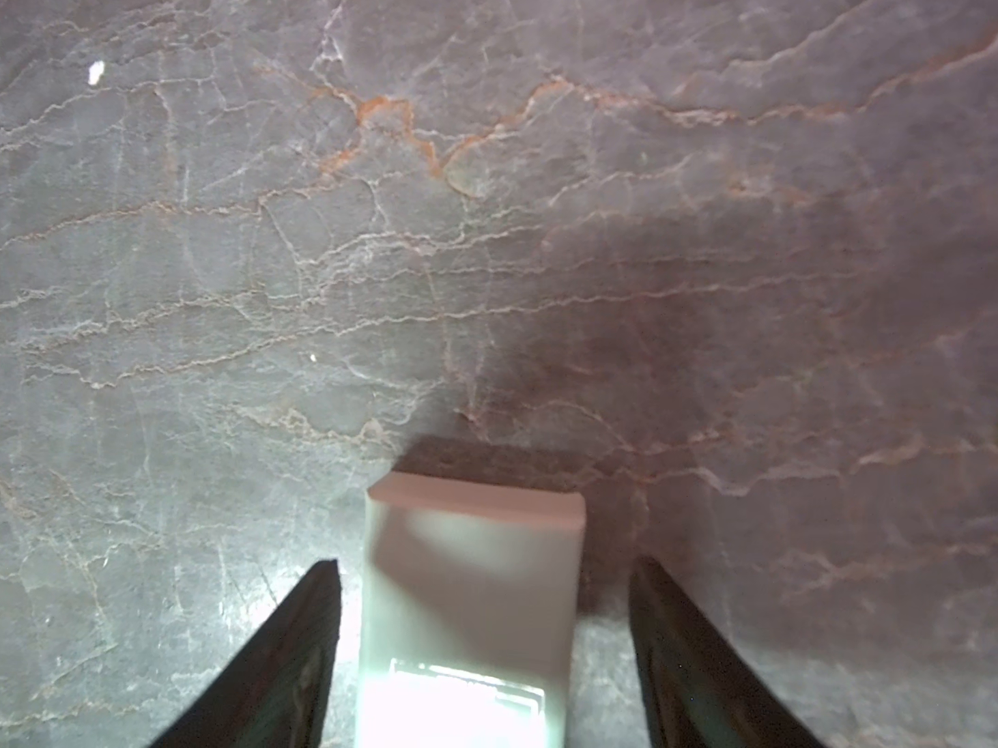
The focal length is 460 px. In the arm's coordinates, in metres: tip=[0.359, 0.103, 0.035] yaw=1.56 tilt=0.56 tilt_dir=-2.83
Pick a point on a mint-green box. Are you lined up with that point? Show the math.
Mint-green box: pixel (467, 639)
Spot straight below the gripper: (486, 573)
Error right in the picture ~ -0.004 m
Error up in the picture ~ -0.014 m
Picture right, in the arm's axes = (cos(yaw), sin(yaw)) = (cos(1.56), sin(1.56)) = (0.011, 1.000)
Picture up, in the arm's axes = (-sin(yaw), cos(yaw)) = (-1.000, 0.011)
Move = error right * picture right + error up * picture up = -0.004 * (0.011, 1.000) + (-0.014) * (-1.000, 0.011) = (0.014, -0.004) m
Target = tip + move = (0.359, 0.103) + (0.014, -0.004) = (0.373, 0.099) m
Distance to move = sqrt(0.014**2 + (-0.004)**2) = 0.015 m
Lined up (within 0.02 m)? 0.015 < 0.02, so yes
